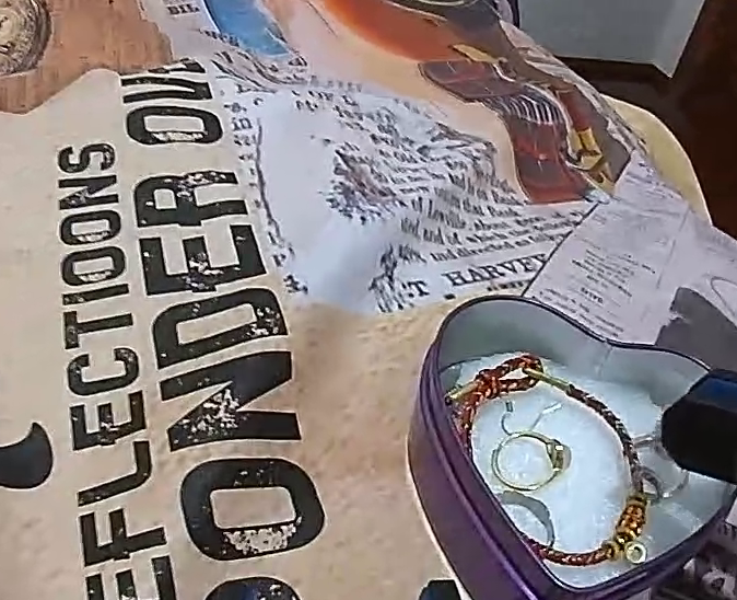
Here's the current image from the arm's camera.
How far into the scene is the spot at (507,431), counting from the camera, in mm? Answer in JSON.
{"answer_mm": 186}
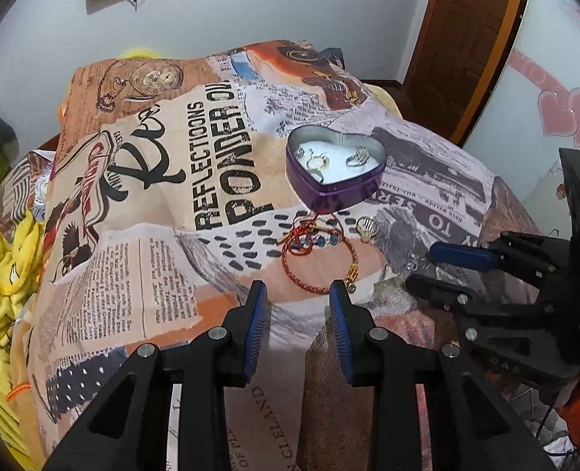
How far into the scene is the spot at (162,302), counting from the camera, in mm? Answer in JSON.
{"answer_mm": 132}
